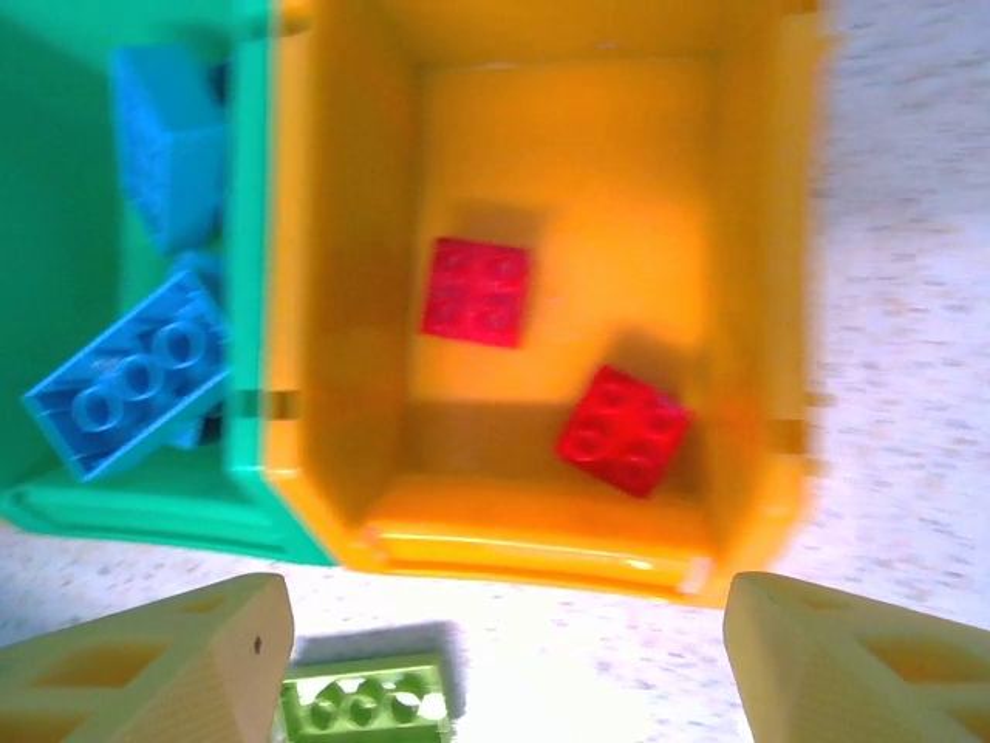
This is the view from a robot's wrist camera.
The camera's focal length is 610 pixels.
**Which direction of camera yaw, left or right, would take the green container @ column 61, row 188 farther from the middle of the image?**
right

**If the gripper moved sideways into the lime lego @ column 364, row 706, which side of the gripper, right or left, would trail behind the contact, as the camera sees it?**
right

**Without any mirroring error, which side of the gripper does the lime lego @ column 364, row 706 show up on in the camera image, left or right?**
left

